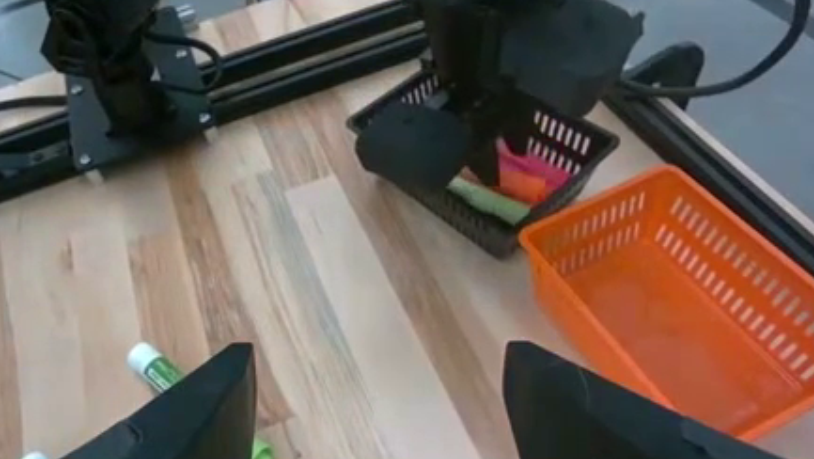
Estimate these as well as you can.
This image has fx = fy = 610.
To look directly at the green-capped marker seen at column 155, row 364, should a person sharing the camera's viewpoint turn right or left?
left
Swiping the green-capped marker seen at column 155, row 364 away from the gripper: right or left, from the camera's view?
left
